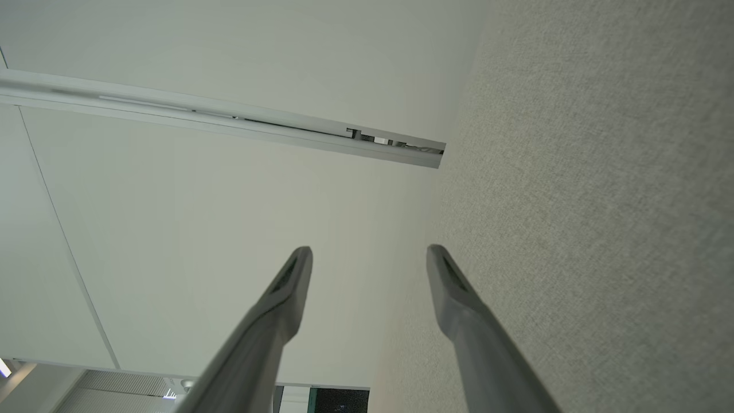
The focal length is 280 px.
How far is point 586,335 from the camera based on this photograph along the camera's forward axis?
0.14 metres

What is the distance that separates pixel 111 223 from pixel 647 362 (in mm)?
1001

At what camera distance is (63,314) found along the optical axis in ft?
2.76

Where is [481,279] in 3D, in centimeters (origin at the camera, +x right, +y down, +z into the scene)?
(9.8, 4.4, 24.1)

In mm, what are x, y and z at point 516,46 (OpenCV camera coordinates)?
(138, -167, 255)

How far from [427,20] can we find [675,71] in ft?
1.88

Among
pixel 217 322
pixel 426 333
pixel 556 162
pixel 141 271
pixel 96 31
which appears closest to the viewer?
pixel 556 162

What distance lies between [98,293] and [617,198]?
1168 millimetres

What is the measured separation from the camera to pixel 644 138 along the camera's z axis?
0.13m

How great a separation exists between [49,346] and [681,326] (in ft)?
4.87

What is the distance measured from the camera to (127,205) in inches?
27.96

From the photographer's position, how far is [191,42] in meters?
0.56

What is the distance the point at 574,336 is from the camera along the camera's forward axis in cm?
14.9

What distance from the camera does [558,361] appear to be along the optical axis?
155mm

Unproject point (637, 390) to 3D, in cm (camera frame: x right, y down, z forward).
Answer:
(11.8, 7.1, 11.6)

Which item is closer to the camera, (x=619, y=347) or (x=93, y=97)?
(x=619, y=347)

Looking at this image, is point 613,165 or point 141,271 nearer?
point 613,165

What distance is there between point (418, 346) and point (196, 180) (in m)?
0.65

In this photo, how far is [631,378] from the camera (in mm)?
120

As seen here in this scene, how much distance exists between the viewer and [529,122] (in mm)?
216

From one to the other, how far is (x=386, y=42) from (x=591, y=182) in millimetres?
569

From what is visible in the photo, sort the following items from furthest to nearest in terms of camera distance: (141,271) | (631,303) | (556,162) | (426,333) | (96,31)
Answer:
(141,271), (96,31), (426,333), (556,162), (631,303)

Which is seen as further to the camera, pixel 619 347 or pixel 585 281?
pixel 585 281
